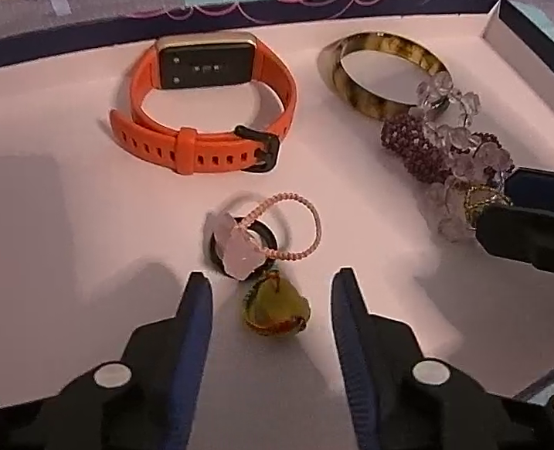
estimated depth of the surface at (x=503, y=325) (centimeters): 15
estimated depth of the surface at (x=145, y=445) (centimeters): 7
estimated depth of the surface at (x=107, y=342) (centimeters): 13
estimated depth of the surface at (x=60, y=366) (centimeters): 13
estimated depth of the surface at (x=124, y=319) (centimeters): 14
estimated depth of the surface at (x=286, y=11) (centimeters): 21
